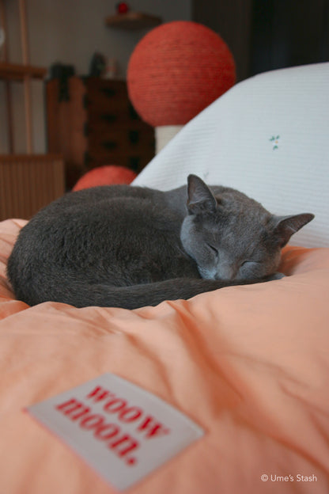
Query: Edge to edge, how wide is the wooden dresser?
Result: 0.61 m.
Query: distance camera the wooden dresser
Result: 3.20 m.
